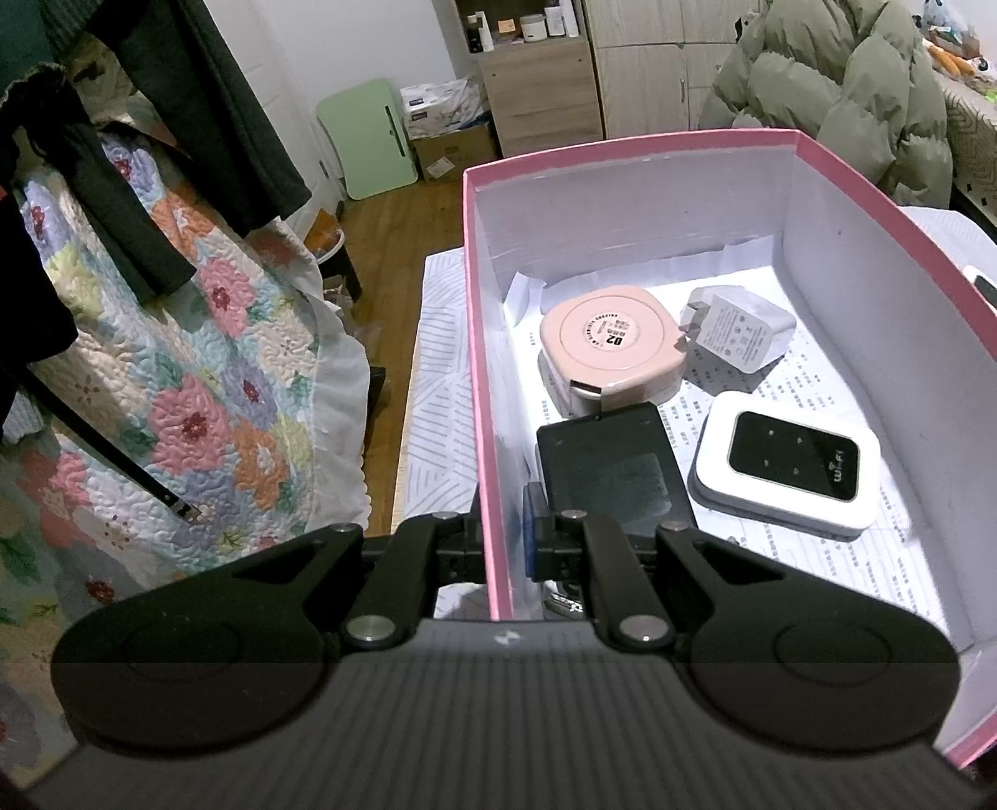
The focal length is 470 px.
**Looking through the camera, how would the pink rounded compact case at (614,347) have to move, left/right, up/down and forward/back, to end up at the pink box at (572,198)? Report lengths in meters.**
left: 0.018 / up: 0.083 / forward: 0.010

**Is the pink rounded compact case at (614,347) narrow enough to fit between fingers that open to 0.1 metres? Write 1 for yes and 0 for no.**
1

